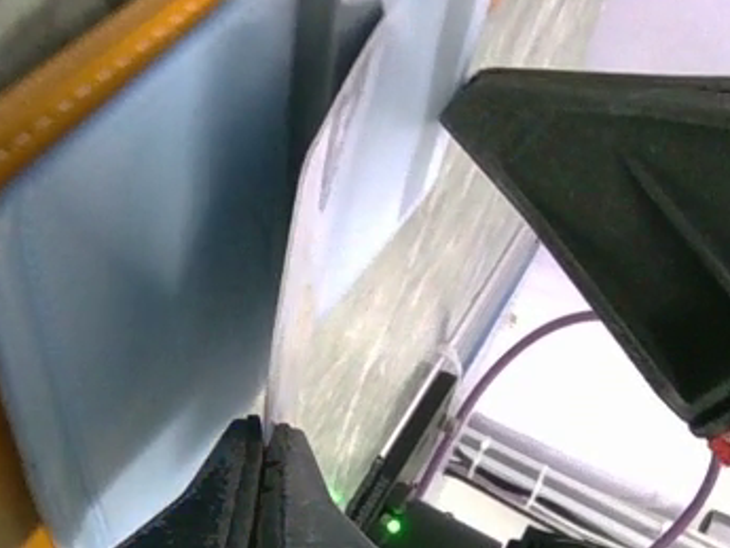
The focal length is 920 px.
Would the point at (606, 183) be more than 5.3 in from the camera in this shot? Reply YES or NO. YES.
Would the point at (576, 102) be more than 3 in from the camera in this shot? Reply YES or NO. YES.
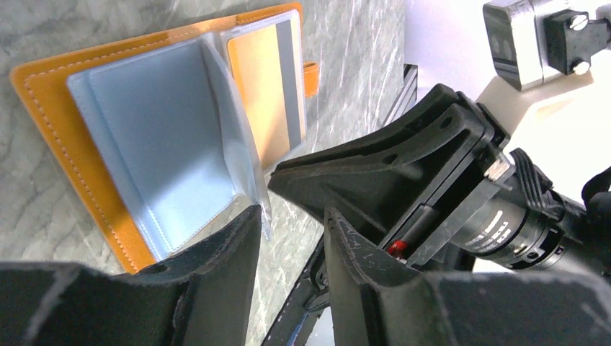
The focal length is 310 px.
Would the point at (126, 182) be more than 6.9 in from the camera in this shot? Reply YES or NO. NO.
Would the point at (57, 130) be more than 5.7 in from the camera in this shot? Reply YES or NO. NO.
